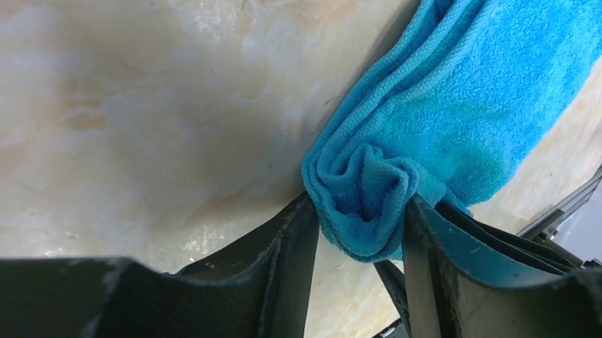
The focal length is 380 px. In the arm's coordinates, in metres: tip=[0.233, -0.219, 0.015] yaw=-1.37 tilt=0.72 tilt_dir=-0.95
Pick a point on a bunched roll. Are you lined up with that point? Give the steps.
Bunched roll: pixel (363, 200)
Spot straight below the gripper: (355, 197)
Gap right in the image ≈ -0.001 m
Gap up in the image ≈ 0.003 m
Image right, in the arm's axes = (cos(yaw), sin(yaw)) = (cos(-1.37), sin(-1.37)) = (0.199, -0.980)
Image up, in the arm's axes = (-sin(yaw), cos(yaw)) = (0.980, 0.199)
Move = gap right × image right + gap up × image up = -0.001 × (0.199, -0.980) + 0.003 × (0.980, 0.199) = (0.003, 0.002) m
Target = tip + move = (0.233, -0.219) + (0.003, 0.002) = (0.236, -0.217) m
Distance to move = √(0.003² + 0.002²) = 0.004 m
Lined up (within 0.02 m)? 0.004 < 0.02, so yes
